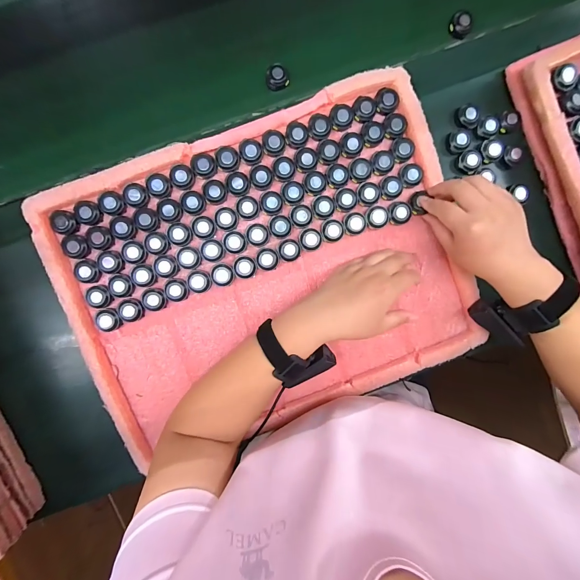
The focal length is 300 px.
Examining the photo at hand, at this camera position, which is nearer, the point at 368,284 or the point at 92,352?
the point at 368,284

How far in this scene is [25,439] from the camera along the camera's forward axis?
15.87 inches

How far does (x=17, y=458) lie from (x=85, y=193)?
1.155 ft

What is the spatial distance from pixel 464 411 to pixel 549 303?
1.153 feet

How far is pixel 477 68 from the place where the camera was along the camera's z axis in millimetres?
410

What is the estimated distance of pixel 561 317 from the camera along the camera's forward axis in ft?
1.07

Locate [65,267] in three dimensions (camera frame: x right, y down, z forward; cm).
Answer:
(-27.8, -2.8, 36.8)

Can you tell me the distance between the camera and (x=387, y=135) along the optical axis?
38.3cm

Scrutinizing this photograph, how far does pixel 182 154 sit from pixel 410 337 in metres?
0.38

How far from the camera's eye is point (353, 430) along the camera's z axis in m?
0.31

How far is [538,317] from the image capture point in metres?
0.33

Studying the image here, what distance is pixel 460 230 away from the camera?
326mm

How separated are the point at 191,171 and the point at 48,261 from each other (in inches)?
8.07

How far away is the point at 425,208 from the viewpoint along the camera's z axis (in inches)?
14.63

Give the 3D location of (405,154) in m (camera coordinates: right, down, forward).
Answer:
(0.147, -0.173, 0.381)

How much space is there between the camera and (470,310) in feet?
1.28

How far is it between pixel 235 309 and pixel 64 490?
0.36 m

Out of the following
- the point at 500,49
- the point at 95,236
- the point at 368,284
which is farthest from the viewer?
the point at 500,49

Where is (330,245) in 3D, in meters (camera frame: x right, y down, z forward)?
(0.053, -0.059, 0.393)

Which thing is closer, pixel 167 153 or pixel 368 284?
pixel 368 284

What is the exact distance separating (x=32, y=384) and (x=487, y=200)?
2.040ft

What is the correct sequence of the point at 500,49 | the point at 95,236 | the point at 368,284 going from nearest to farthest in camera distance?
the point at 368,284
the point at 95,236
the point at 500,49

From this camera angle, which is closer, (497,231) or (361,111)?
(497,231)
